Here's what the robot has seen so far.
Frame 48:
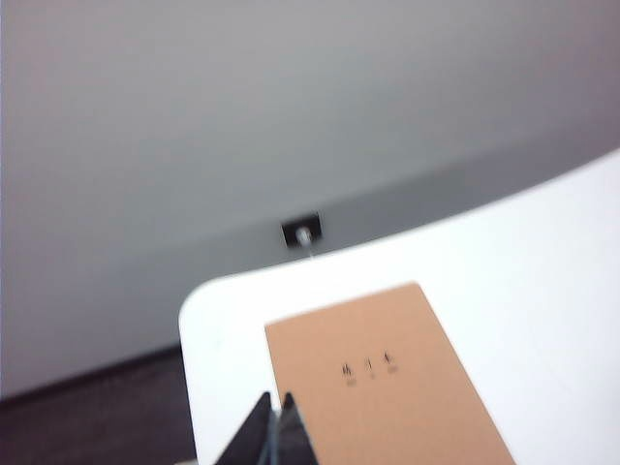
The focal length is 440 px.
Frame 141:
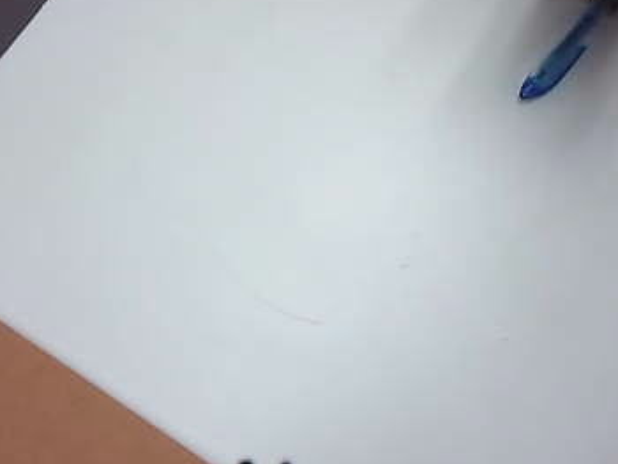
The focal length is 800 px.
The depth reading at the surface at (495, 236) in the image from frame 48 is 53.6cm.
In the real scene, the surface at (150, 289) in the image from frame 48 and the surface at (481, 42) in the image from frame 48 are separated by 84.1cm, point to point.
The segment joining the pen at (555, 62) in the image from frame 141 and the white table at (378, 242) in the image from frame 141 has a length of 14.0cm.
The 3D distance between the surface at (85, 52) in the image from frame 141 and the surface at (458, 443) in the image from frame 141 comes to 29.8cm.
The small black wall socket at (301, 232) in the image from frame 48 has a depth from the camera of 100.8cm.
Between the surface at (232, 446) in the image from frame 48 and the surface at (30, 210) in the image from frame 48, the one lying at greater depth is the surface at (30, 210) in the image from frame 48.
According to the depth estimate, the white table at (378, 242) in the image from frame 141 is 41.1cm from the camera.
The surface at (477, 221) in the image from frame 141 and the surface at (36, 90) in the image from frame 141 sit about 25.8cm from each other.
